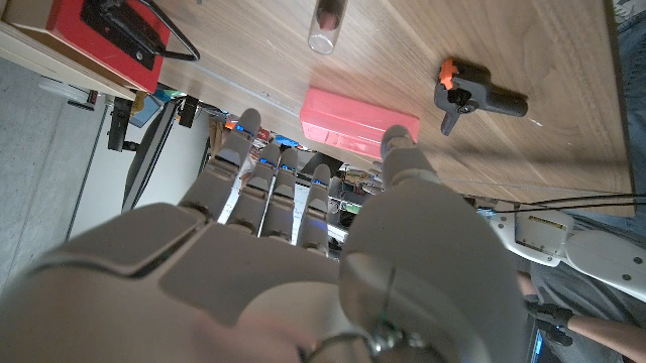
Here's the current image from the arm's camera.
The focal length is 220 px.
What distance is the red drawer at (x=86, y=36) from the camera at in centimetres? 21.9
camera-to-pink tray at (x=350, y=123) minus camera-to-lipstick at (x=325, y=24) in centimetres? 23.2
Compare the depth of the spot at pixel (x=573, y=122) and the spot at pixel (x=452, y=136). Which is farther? spot at pixel (x=452, y=136)
